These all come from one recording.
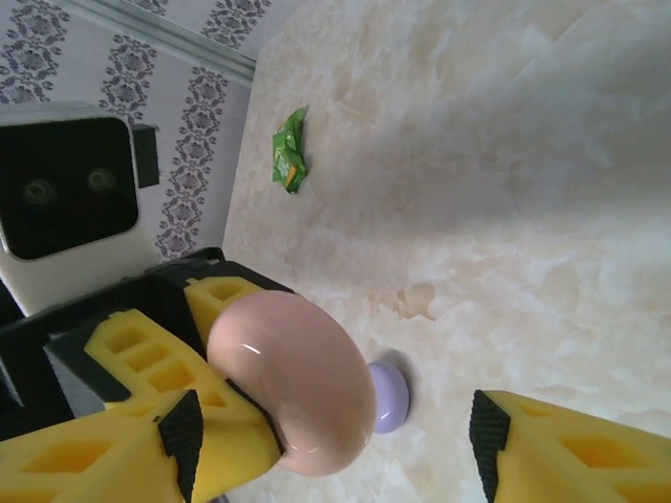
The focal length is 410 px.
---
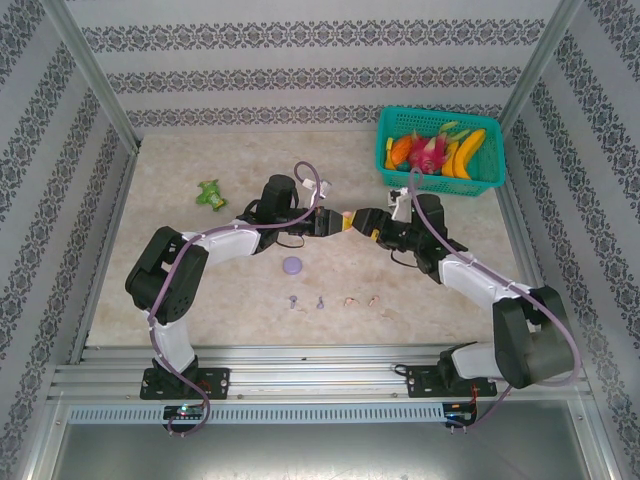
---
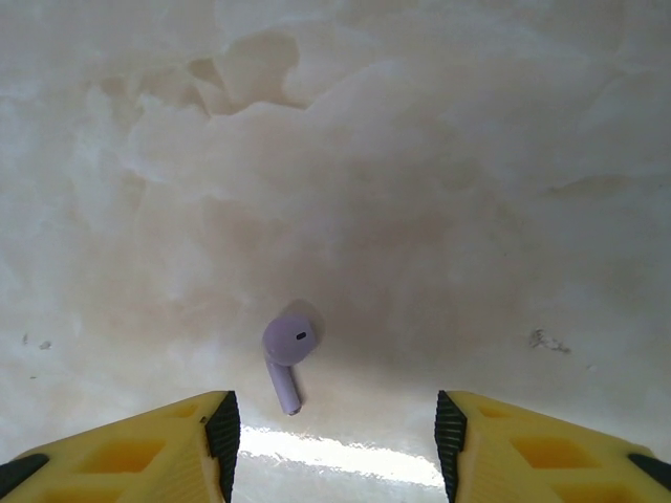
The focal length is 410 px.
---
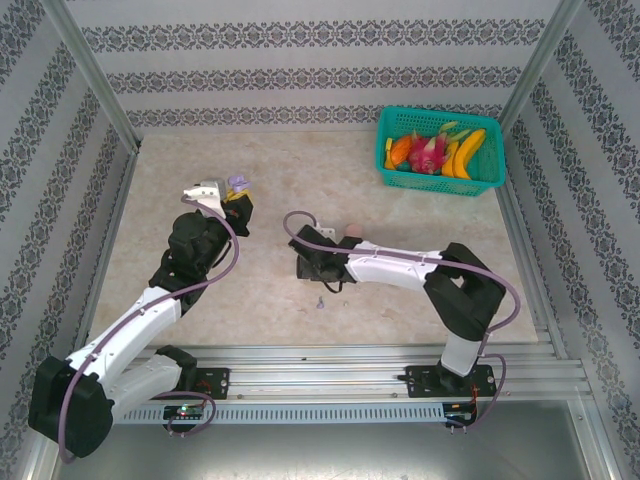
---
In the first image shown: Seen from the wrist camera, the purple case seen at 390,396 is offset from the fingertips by 3.7 centimeters to the right.
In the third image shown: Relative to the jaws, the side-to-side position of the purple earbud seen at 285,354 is 1.7 centimeters to the left.
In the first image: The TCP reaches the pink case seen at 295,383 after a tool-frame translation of 1.0 centimeters to the left, 0.8 centimeters up and 0.1 centimeters forward.
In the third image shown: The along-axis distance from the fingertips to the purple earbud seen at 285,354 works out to 4.1 centimeters.
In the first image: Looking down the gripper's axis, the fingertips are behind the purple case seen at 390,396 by 13.9 centimeters.
